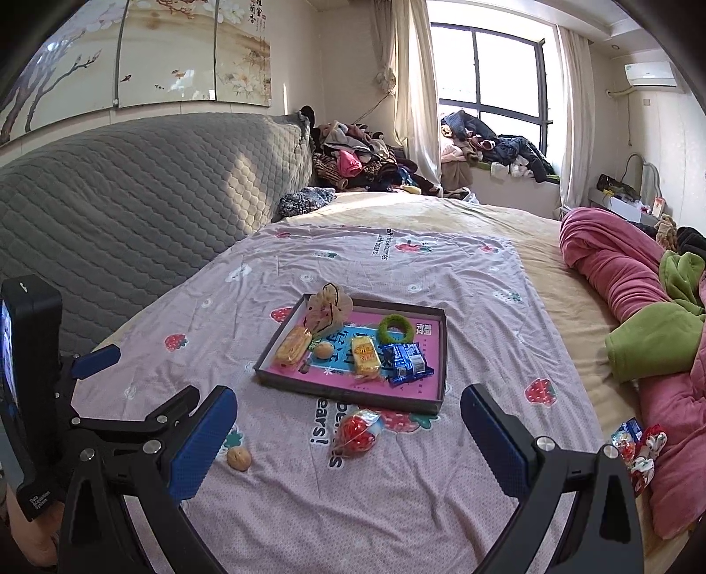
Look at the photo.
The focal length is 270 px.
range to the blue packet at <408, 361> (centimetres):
41.8
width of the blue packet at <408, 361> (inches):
2.4
